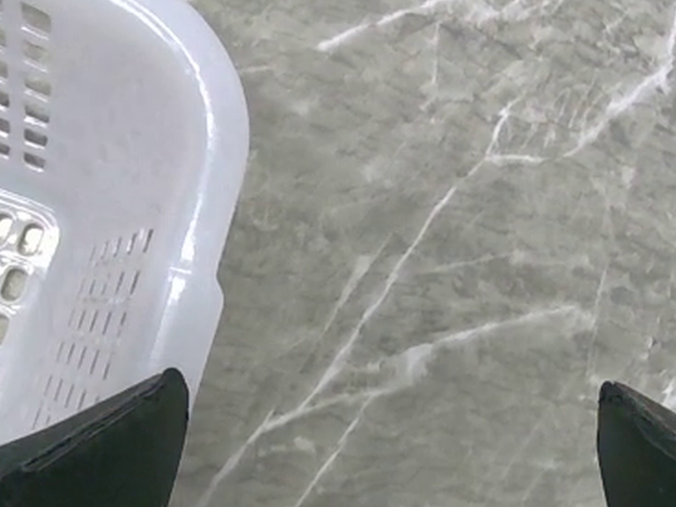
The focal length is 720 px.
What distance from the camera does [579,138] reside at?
12.88 inches

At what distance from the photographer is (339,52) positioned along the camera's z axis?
0.30 metres

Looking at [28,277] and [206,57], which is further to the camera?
[28,277]

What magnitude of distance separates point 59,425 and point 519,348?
0.22 metres

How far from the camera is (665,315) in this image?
0.33 meters

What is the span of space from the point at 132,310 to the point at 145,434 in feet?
0.14

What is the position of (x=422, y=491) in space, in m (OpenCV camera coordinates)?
(0.034, 0.096, 0.281)

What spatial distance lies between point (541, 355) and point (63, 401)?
19.5 centimetres

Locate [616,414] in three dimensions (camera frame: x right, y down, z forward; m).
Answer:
(0.053, 0.031, 0.130)

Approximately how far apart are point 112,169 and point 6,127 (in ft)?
0.13

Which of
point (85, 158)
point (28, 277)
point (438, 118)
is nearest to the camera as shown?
point (85, 158)

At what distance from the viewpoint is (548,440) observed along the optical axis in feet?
0.99

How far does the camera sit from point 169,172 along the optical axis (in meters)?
0.17

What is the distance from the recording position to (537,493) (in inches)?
11.67

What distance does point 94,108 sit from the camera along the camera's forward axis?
7.56 inches

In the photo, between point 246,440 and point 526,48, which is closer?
point 246,440

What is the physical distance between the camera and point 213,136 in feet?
0.53

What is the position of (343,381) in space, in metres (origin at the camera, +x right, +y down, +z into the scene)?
(0.003, 0.050, 0.278)

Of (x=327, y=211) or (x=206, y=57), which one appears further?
(x=327, y=211)

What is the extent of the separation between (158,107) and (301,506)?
0.16 metres

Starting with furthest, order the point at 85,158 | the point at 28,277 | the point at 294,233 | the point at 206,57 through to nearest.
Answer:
the point at 294,233
the point at 28,277
the point at 85,158
the point at 206,57

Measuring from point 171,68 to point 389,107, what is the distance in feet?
0.49

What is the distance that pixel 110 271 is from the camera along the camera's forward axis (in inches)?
7.77
